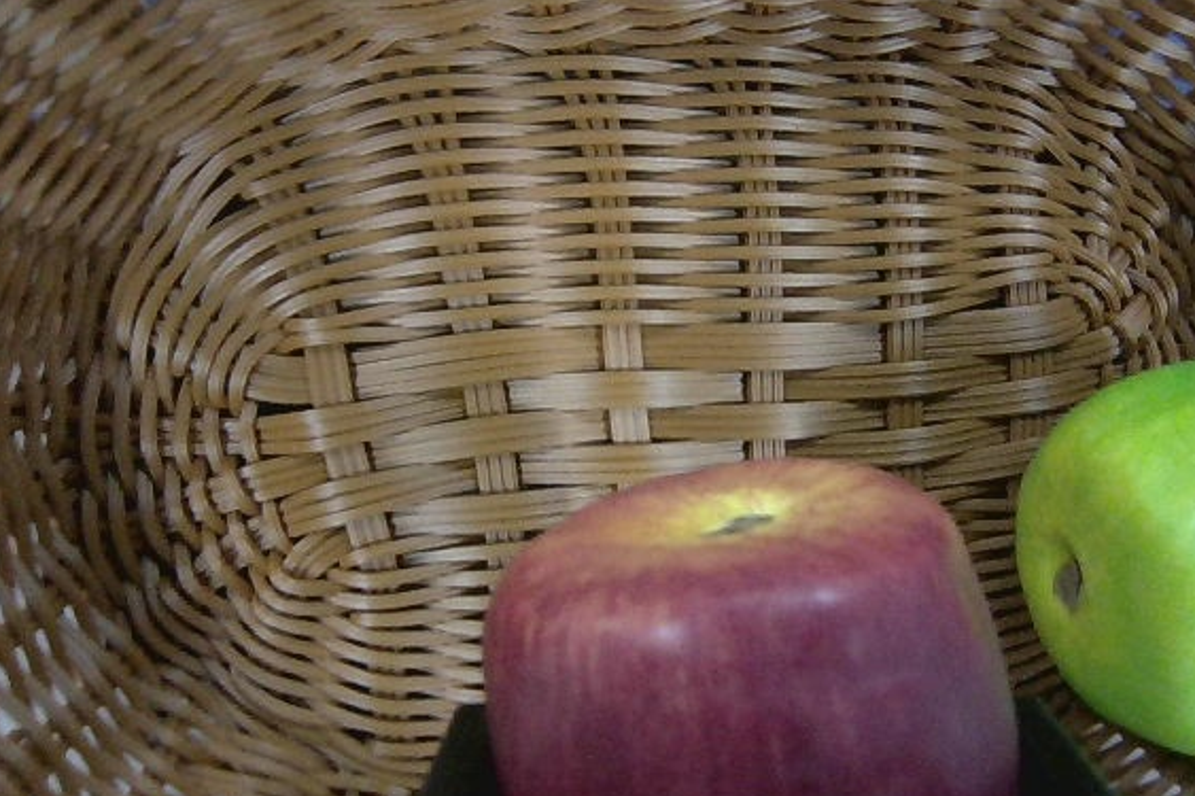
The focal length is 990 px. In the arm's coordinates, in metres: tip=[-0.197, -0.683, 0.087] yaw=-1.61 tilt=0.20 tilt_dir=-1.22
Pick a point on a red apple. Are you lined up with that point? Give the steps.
Red apple: at (752, 705)
Spot straight below the gripper: (743, 739)
Error right in the picture ~ -0.007 m
Error up in the picture ~ 0.019 m
Picture right, in the arm's axes = (cos(yaw), sin(yaw)) = (cos(-1.61), sin(-1.61)) = (-0.039, -0.999)
Picture up, in the arm's axes = (-sin(yaw), cos(yaw)) = (0.999, -0.039)
Move = error right * picture right + error up * picture up = -0.007 * (-0.039, -0.999) + 0.019 * (0.999, -0.039) = (0.019, 0.006) m
Target = tip + move = (-0.197, -0.683) + (0.019, 0.006) = (-0.178, -0.677) m
Distance to move = sqrt(0.019**2 + 0.006**2) = 0.01992 m
Lined up (within 0.02 m)? 0.01992 < 0.02, so yes
